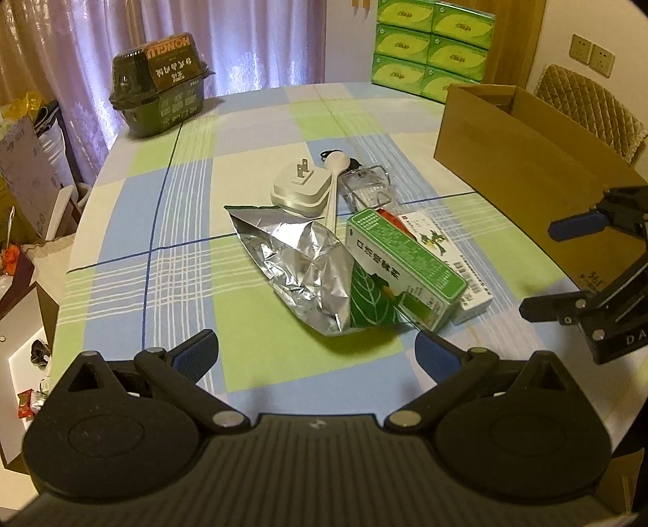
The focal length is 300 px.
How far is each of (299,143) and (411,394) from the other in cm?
38.3

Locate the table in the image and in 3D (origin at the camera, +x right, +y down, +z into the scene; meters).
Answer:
[134,227], at (-0.229, -0.040, 0.326)

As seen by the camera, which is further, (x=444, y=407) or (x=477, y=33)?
(x=477, y=33)

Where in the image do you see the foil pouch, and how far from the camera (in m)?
(300,260), 0.246 m

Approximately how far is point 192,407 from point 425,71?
741mm

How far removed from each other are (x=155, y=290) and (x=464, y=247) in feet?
1.102

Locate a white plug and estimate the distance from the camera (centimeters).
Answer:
(302, 191), 32.9 centimeters

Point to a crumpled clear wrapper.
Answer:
(367, 187)

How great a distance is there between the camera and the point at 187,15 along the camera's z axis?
929 mm

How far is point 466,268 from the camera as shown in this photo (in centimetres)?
26.3

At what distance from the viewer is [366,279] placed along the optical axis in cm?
24.1

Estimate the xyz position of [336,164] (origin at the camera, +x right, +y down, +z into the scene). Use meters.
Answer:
(0.023, -0.118, 0.366)

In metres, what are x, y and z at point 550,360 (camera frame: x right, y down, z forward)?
(0.074, 0.032, 0.072)

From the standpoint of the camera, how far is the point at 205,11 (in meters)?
0.957

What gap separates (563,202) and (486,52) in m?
0.430

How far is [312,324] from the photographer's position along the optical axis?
0.220 meters

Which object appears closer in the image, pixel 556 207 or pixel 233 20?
pixel 556 207

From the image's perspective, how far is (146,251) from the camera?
0.302m

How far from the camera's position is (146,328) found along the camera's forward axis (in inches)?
9.61

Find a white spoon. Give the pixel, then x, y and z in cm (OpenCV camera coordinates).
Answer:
(334, 183), at (1.9, -9.0, 34.9)

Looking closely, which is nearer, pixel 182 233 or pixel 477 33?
pixel 182 233

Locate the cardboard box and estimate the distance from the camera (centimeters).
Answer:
(510, 150), 30.3 centimeters

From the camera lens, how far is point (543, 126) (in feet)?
1.288
